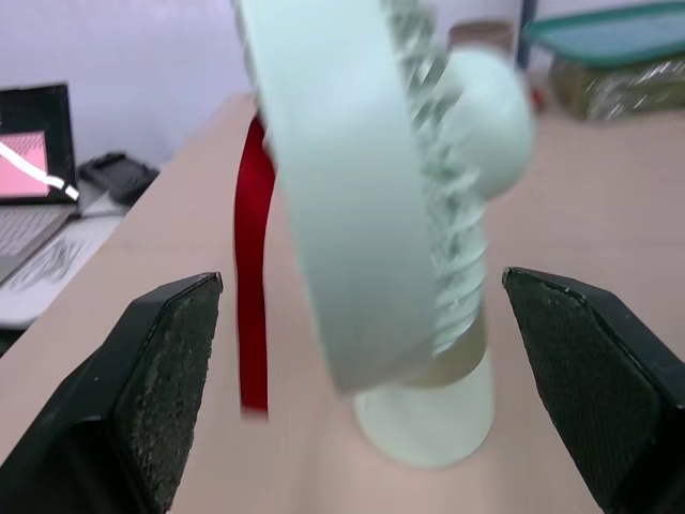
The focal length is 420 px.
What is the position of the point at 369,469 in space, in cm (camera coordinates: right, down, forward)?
(1.4, 11.1, 21.6)

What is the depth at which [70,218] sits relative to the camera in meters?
0.682

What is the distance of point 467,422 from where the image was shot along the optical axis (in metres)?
0.217

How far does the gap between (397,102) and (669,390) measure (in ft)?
0.209

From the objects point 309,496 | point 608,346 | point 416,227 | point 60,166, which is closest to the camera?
point 608,346

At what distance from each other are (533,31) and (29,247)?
76.2 cm

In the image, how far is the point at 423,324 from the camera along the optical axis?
9.9cm

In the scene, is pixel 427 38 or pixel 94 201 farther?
pixel 94 201

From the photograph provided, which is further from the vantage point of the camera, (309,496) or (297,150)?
(309,496)

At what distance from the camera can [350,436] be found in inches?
9.03

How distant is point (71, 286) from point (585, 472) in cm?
41.0

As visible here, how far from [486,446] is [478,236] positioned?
147mm

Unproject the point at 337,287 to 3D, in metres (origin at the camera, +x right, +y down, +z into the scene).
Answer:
(-0.001, 0.006, 0.086)

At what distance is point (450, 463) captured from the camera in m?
0.211

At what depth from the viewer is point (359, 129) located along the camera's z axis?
79 mm

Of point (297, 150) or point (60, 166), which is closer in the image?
point (297, 150)

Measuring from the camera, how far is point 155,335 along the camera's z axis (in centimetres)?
6.7

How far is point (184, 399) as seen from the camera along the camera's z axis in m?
0.077

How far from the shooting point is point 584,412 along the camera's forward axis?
73 millimetres

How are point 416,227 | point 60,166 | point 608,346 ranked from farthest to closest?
point 60,166 > point 416,227 > point 608,346

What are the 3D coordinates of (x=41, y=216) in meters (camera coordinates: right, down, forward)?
(-0.500, -0.064, 0.687)

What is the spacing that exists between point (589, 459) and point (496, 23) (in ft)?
1.698
